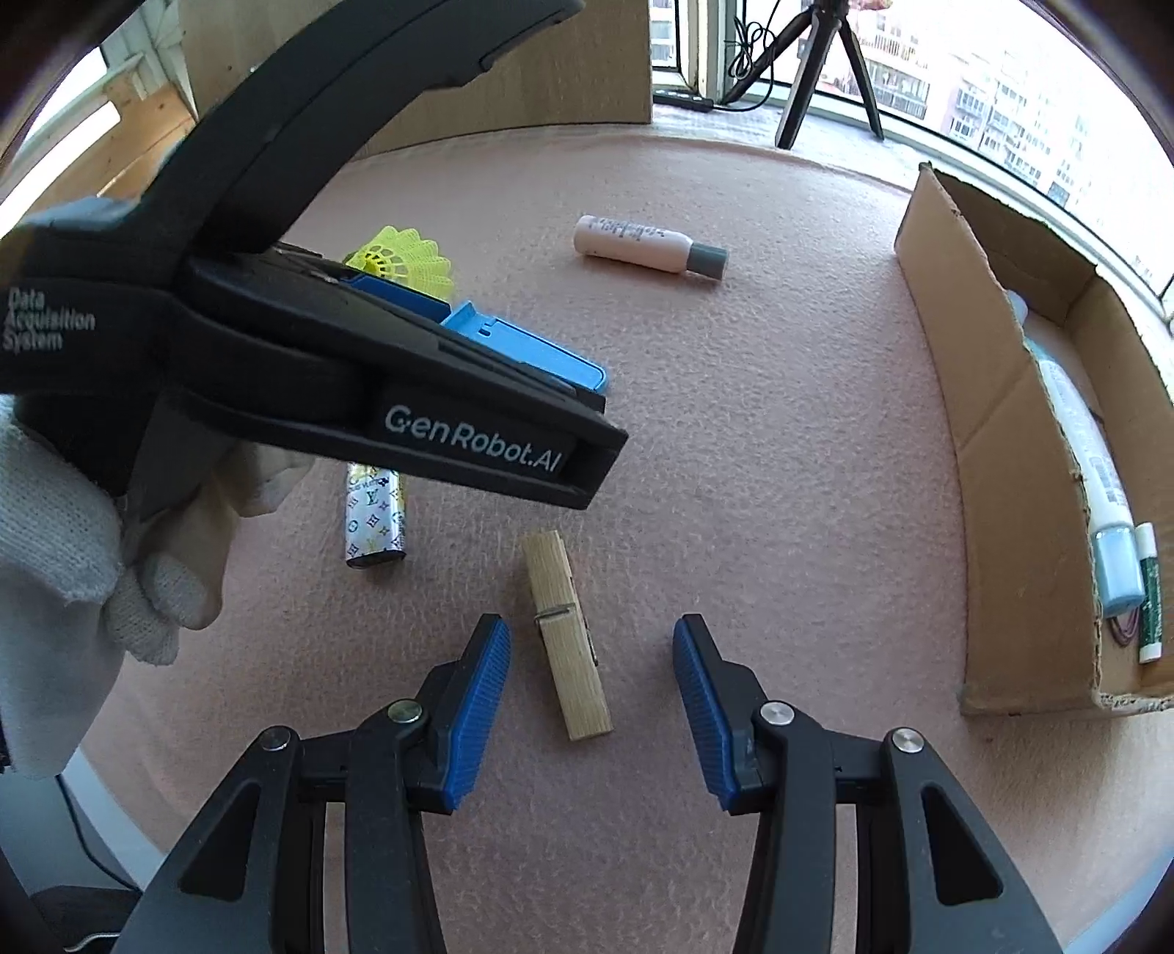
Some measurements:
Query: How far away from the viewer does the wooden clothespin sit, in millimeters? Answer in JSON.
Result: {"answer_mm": 119}
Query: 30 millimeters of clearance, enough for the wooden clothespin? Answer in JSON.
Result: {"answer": true}
